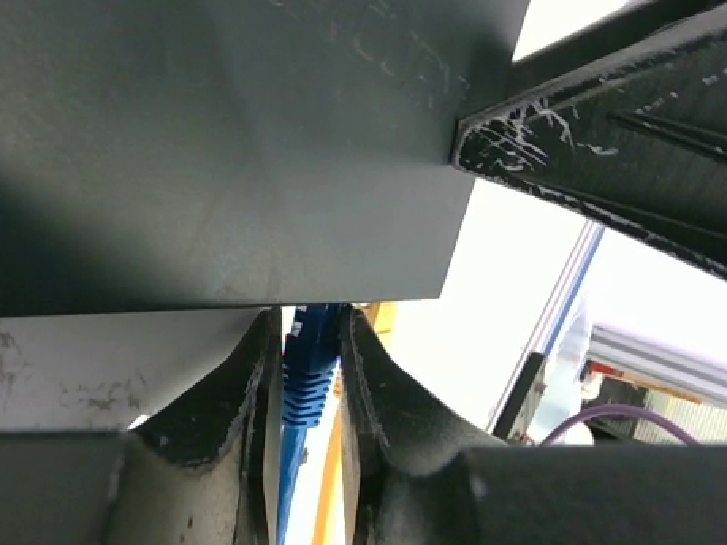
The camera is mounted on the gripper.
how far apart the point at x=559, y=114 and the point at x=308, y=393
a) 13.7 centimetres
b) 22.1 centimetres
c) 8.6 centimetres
c

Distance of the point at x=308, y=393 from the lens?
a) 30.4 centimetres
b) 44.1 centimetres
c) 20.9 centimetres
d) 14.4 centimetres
d

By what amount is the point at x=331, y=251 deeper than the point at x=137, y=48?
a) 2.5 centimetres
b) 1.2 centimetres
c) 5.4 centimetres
c

